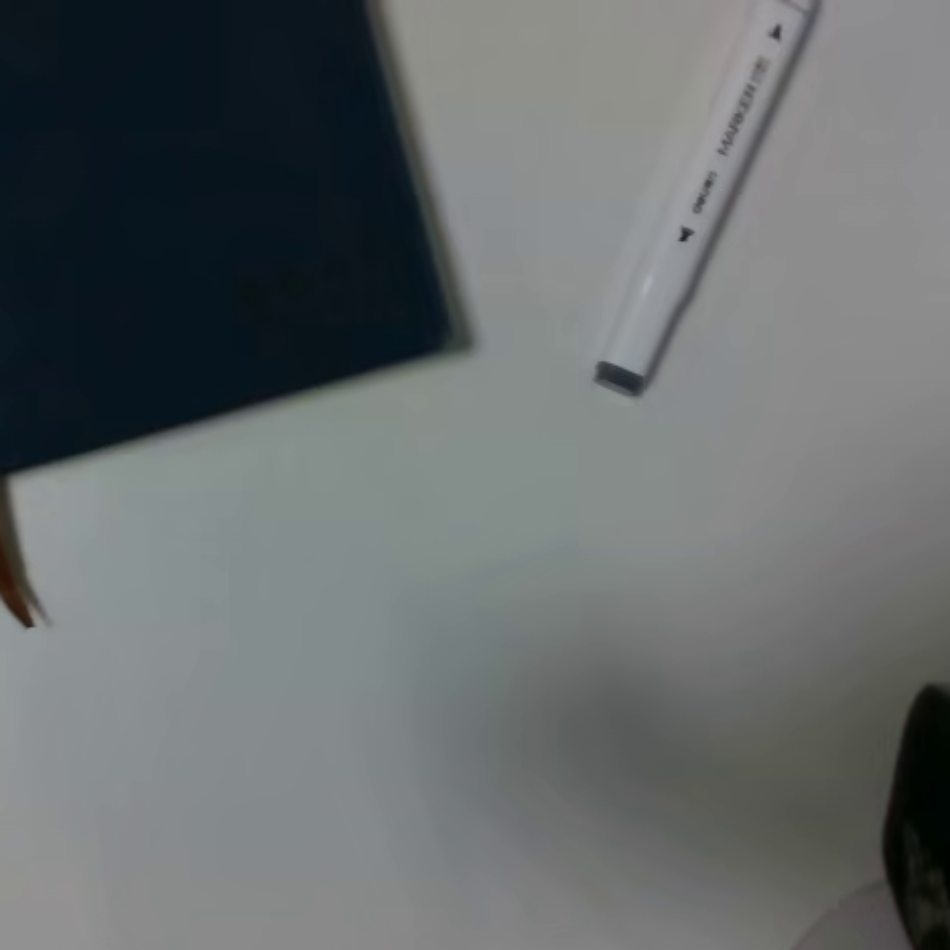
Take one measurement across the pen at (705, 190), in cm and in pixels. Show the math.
Physical size ≈ 1.5 cm
Edges: (683, 181), (732, 202)
Size in the image = √((732 − 683)² + (202 − 181)²) = 53 px
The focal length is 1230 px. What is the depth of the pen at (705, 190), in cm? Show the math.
Depth = focal length × physical size ÷ size in the image = 1230 × 1.5 ÷ 53 = 34.8 cm
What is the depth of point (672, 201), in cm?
35.7
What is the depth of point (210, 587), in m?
0.351
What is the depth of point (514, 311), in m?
0.355
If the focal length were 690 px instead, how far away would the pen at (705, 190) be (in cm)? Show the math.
Depth = focal length × physical size ÷ size in the image = 690 × 1.5 ÷ 53 = 19.5 cm
